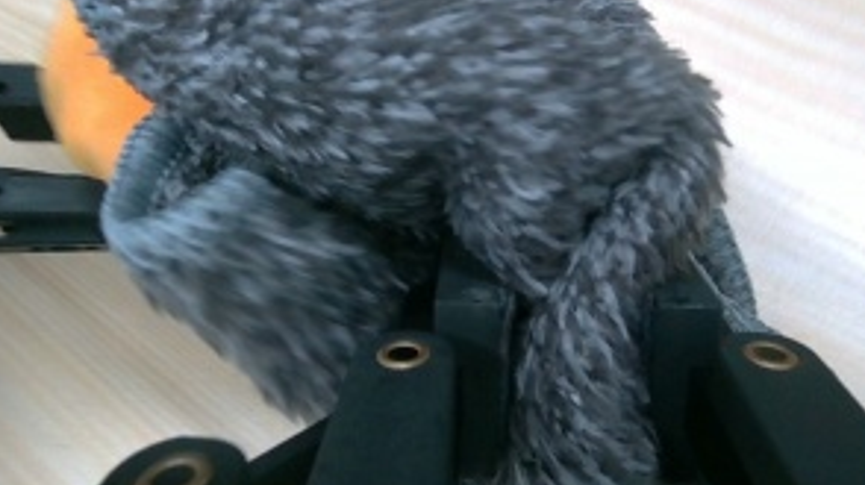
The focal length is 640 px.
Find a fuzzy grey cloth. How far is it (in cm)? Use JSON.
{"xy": [369, 19], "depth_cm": 7.8}
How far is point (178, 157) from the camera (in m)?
0.09
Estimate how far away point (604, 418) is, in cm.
7.6
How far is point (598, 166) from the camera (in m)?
0.08
